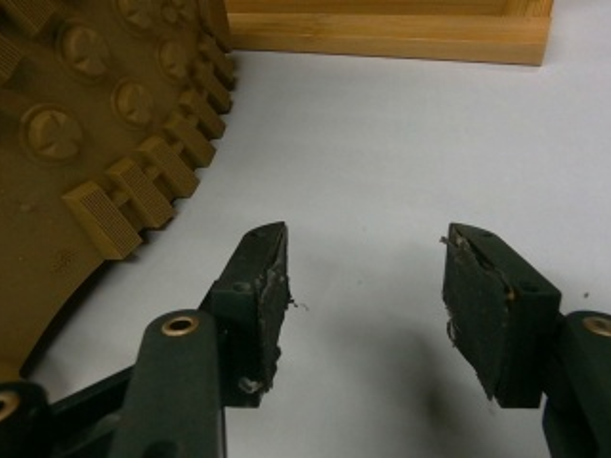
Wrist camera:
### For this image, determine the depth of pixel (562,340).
Approximately 64 mm

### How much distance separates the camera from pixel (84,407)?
Approximately 63 mm

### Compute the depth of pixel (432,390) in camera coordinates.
Approximately 109 mm

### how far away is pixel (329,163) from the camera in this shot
Approximately 166 mm

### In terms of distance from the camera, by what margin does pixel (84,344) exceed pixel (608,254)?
Approximately 30 mm

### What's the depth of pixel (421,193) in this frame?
Approximately 146 mm

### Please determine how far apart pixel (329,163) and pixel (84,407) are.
Approximately 124 mm

